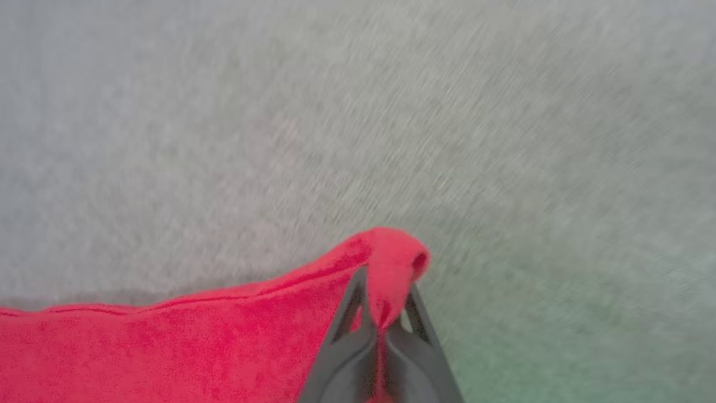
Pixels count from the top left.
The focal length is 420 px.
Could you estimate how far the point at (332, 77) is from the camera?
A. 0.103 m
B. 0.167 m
B.
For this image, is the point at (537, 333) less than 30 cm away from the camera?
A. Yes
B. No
A.
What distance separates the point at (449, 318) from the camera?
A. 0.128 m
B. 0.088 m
A.
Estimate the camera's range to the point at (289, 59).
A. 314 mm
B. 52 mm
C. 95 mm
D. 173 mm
D.
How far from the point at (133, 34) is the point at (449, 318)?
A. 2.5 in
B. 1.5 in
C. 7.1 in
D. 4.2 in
C.
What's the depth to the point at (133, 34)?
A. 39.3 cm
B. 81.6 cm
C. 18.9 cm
C.
